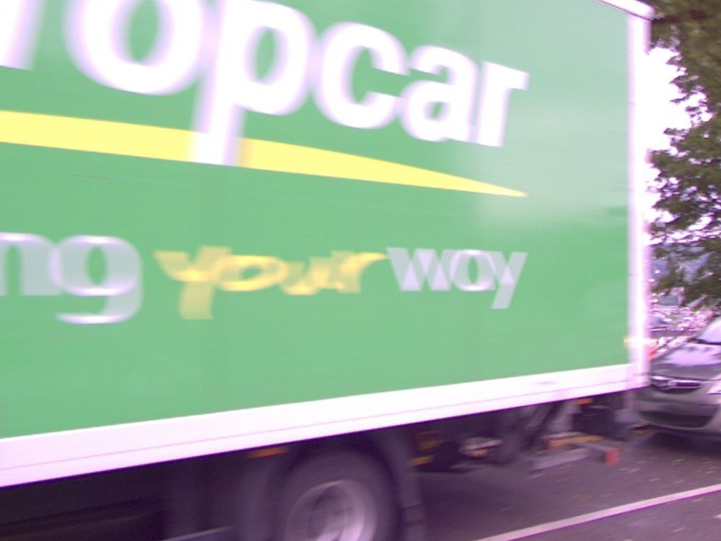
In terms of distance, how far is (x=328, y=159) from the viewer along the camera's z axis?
3.46 metres

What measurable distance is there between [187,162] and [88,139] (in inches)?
15.1

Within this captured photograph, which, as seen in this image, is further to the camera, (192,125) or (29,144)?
(192,125)

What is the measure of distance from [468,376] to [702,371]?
3.91m

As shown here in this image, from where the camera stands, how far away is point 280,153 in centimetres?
332

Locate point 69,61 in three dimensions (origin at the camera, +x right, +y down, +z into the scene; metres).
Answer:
(-1.06, -0.74, 2.83)

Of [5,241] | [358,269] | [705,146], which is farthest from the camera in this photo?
[705,146]

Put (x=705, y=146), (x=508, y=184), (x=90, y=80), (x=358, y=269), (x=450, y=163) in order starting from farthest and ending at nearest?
1. (x=705, y=146)
2. (x=508, y=184)
3. (x=450, y=163)
4. (x=358, y=269)
5. (x=90, y=80)

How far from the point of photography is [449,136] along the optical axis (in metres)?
3.89

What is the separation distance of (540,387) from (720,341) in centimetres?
405

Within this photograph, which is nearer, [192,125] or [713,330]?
[192,125]

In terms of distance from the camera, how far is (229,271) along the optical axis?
3.17 metres

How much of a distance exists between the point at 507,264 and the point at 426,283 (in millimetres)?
610

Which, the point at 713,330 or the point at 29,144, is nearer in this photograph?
the point at 29,144

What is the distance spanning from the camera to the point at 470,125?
396 centimetres

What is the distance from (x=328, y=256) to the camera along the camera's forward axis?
3.44 metres

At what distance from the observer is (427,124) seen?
12.5 ft

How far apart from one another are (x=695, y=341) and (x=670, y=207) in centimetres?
1040

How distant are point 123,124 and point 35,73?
34 cm

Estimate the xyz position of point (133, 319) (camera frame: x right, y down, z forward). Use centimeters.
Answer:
(-88, 19, 292)

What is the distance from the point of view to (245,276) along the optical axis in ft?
10.5

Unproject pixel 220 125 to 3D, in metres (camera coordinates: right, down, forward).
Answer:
(-0.58, -0.59, 3.18)

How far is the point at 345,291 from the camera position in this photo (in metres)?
3.48
